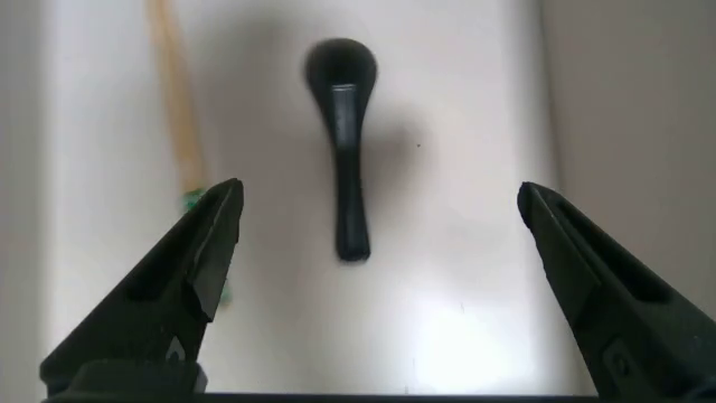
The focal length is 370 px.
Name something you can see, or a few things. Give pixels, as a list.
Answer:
- black spoon [348, 146]

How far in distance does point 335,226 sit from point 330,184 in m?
0.03

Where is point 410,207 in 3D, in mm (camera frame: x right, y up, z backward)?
(36, -3, -244)

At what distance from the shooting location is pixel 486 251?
245mm

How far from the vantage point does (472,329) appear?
24.2cm

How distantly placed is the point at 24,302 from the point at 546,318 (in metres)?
0.32

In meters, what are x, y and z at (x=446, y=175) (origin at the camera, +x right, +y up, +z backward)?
(0.061, 0.018, -0.245)

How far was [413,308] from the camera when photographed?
241 millimetres

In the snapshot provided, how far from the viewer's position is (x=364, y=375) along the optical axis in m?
0.24

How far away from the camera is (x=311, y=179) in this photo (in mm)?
242

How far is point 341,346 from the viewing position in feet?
0.78

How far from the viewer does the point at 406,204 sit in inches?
9.60

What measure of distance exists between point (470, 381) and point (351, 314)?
0.297ft

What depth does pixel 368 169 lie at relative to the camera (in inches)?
9.52

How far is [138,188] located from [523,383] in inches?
11.15
